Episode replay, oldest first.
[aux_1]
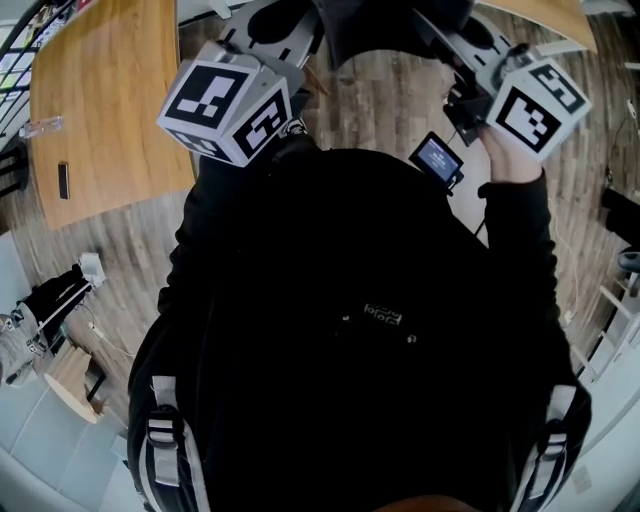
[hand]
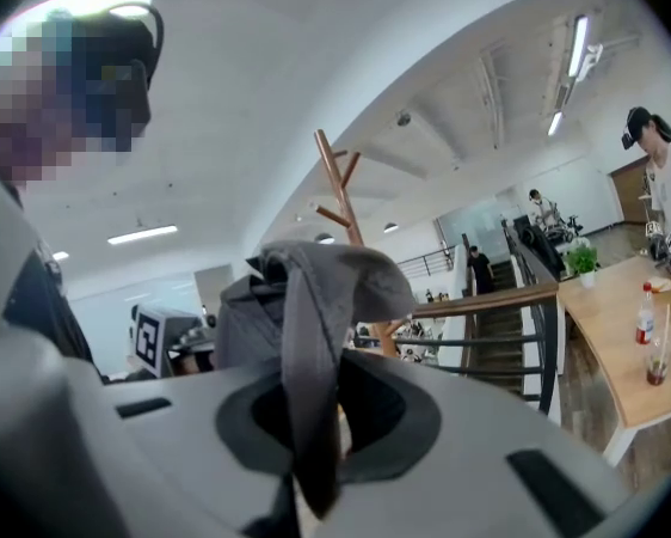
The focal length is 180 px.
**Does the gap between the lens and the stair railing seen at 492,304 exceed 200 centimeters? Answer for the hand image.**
Nope

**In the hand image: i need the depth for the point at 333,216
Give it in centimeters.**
39

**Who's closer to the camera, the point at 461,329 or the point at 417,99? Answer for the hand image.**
point at 417,99

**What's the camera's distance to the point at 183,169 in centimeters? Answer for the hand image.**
215

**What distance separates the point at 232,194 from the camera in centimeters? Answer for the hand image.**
313

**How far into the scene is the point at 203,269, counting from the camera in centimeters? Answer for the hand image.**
364

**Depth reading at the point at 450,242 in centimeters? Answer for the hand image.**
555

